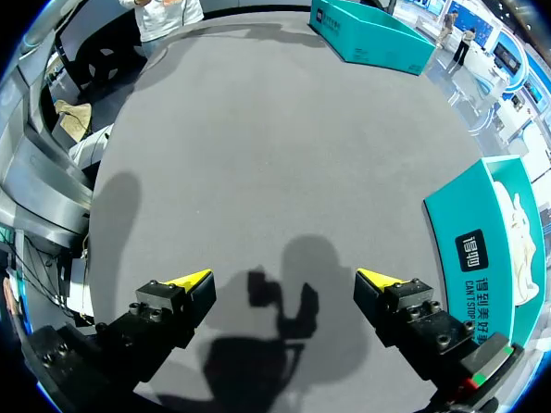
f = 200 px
Input: closer one? pixel (328,127) / pixel (162,231)
Output: pixel (162,231)
Input: Quick one: depth of pixel (256,352)? No need to be exact. Write numbers in words.
Output: twenty centimetres
Input: Quick one: depth of pixel (303,65)? No need to be exact. Write numbers in words.
Output: thirty-nine centimetres
Input: Tell me whether pixel (198,165) is closer to the camera than pixel (350,67). Answer yes or no.
Output: yes
Input: Depth reading at pixel (381,52)? No need to be exact. Write numbers in words.
Output: thirty-five centimetres
